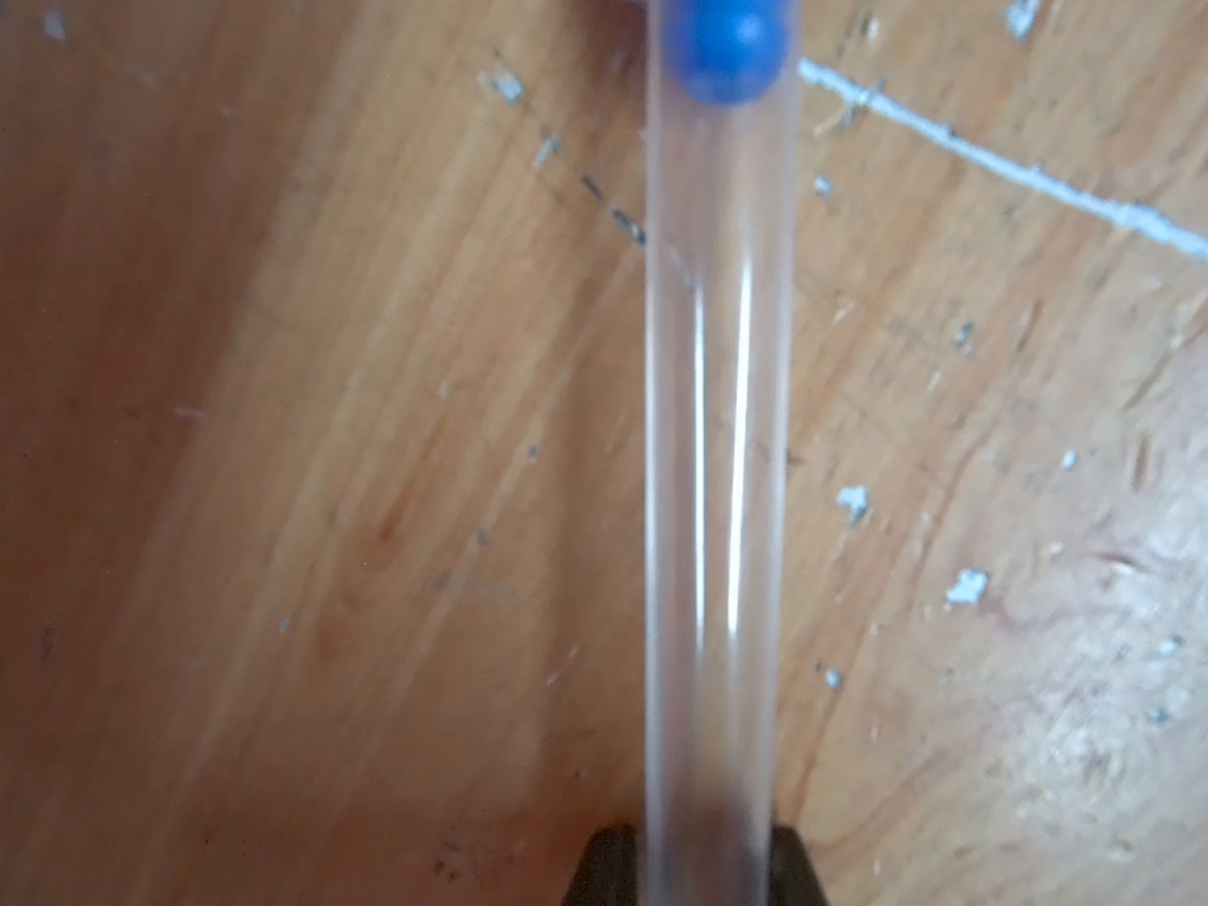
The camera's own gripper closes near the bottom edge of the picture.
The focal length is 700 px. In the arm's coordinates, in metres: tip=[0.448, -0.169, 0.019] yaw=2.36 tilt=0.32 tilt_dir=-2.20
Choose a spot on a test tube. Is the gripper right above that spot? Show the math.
Test tube: pixel (698, 856)
Going straight down, the gripper lands at: (708, 865)
Error right in the image ≈ -0.001 m
Error up in the image ≈ 0.005 m
Image right, in the arm's axes = (cos(yaw), sin(yaw)) = (cos(2.36), sin(2.36)) = (-0.710, 0.704)
Image up, in the arm's axes = (-sin(yaw), cos(yaw)) = (-0.704, -0.710)
Move = error right × image right + error up × image up = -0.001 × (-0.710, 0.704) + 0.005 × (-0.704, -0.710) = (-0.003, -0.004) m
Target = tip + move = (0.448, -0.169) + (-0.003, -0.004) = (0.445, -0.173) m
Distance to move = √((-0.003)² + (-0.004)²) = 0.005 m
Lined up (within 0.02 m)? 0.005 < 0.02, so yes
